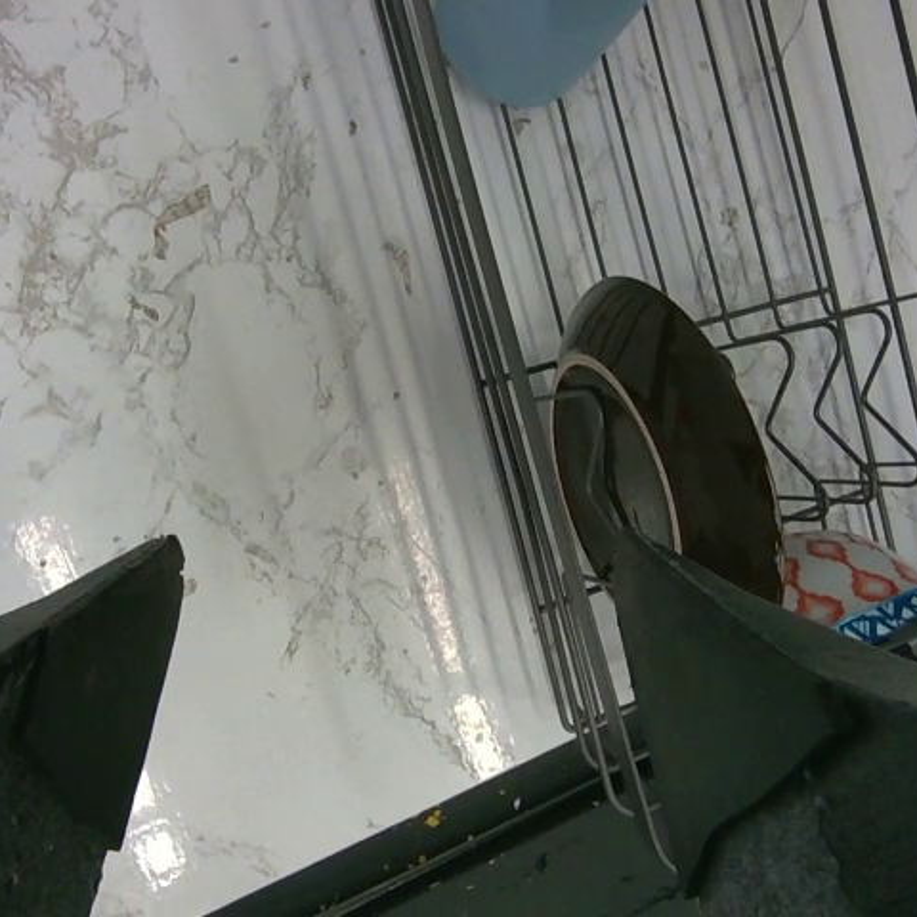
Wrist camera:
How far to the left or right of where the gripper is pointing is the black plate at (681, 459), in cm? right: 9.0cm
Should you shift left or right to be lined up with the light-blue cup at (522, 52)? right
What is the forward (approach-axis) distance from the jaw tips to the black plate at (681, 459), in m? 0.071m
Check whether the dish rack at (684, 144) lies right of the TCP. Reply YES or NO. YES
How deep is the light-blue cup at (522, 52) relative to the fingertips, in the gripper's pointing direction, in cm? 24.7cm
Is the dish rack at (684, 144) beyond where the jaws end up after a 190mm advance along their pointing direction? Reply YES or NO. YES
